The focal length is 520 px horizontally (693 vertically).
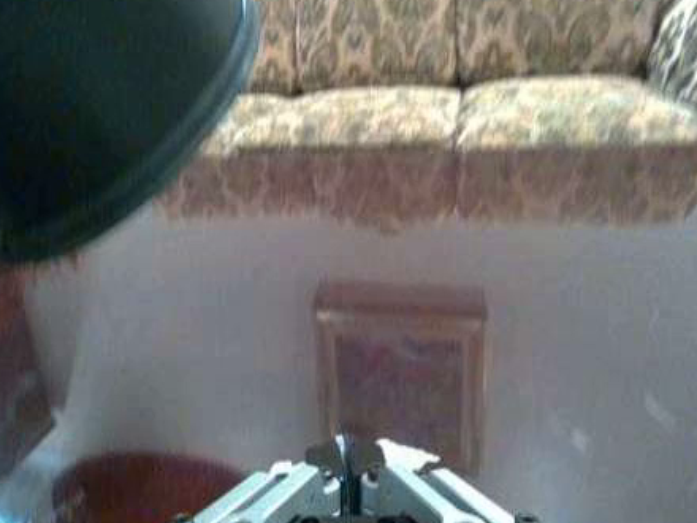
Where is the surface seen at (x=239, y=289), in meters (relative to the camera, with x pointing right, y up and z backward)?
(-0.111, -0.021, -0.516)

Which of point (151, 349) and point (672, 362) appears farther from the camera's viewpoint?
point (151, 349)

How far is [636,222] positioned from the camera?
1.893ft

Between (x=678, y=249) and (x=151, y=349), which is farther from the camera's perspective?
(x=678, y=249)

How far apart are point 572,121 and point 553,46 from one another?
0.525m

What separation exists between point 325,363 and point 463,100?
127.3 centimetres

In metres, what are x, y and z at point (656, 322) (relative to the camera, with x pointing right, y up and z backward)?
(0.241, -0.037, -0.421)

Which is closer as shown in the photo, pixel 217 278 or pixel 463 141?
pixel 217 278

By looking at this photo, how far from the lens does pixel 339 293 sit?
49.1cm

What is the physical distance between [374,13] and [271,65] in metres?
0.386

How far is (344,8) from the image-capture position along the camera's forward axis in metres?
1.767

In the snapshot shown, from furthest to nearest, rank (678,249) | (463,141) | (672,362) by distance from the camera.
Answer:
(463,141) → (678,249) → (672,362)

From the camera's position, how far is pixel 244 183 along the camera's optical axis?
815 mm

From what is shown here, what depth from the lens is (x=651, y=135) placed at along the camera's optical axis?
109.0 cm

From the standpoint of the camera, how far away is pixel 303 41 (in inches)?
71.55

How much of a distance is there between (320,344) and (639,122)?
98.1 centimetres

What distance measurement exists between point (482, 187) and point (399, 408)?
1.323 ft

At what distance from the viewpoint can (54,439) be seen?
345 millimetres

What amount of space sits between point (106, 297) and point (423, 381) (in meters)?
0.344

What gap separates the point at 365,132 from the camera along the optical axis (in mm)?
1230

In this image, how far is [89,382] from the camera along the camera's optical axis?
400 mm

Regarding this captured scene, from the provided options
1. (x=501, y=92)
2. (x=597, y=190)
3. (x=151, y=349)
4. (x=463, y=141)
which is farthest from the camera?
(x=501, y=92)

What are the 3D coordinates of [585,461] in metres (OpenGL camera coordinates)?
(0.137, -0.088, -0.307)
